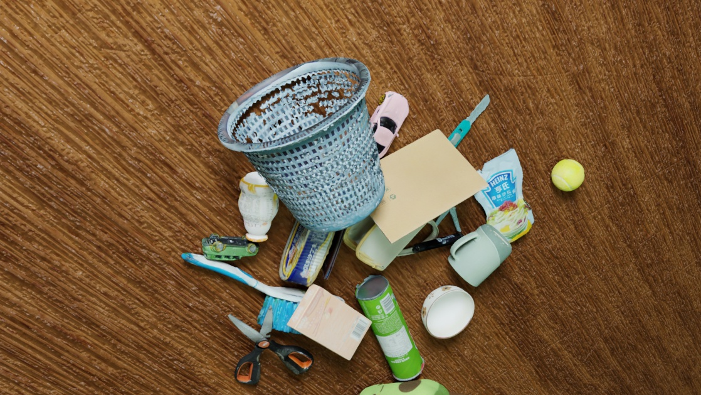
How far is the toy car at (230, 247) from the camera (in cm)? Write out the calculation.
Edge pixels: (201, 245), (258, 250)
Real span parallel to the image plane ≈ 9.3 cm
Span in pixels = √((258 − 201)² + (250 − 245)²) = 57 px
Focal length ≈ 580 px
Distance from the camera = focal length × real span / span in pixels = 580 × 9.3 / 57 = 94.6 cm
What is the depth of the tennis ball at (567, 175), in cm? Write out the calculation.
Edge pixels: (550, 175), (584, 175)
Real span parallel to the image plane ≈ 7.1 cm
Span in pixels = 584 − 550 = 34 px
Distance from the camera = focal length × real span / span in pixels = 580 × 7.1 / 34 = 121.1 cm
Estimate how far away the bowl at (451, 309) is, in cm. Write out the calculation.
Edge pixels: (420, 312), (474, 312)
Real span parallel to the image plane ≈ 11.0 cm
Span in pixels = 474 − 420 = 54 px
Distance from the camera = focal length × real span / span in pixels = 580 × 11.0 / 54 = 118.1 cm
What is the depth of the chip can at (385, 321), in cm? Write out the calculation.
Edge pixels: (366, 277), (414, 379)
Real span parallel to the image plane ≈ 22.2 cm
Span in pixels = √((414 − 366)² + (379 − 277)²) = 113 px
Distance from the camera = focal length × real span / span in pixels = 580 × 22.2 / 113 = 113.9 cm
